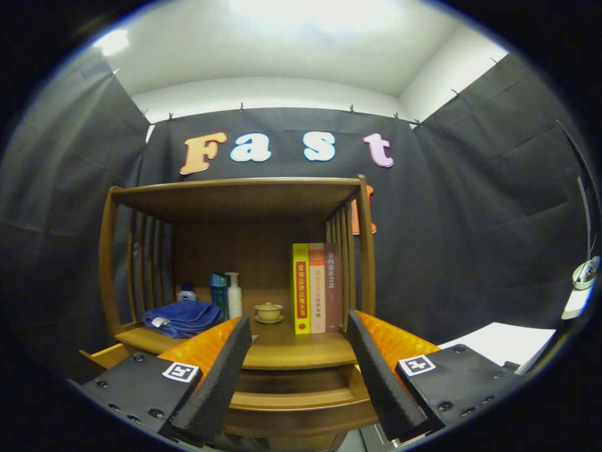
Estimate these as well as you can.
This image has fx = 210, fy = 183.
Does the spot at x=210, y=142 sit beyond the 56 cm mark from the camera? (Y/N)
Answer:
Y
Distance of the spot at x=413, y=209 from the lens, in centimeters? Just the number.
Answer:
112.8
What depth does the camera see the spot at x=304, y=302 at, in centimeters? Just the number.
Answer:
49.9
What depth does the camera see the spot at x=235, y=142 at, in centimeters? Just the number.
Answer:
115.8
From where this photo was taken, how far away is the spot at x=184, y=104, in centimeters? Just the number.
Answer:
126.0
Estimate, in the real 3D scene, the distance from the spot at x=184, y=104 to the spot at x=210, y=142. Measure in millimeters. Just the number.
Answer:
689
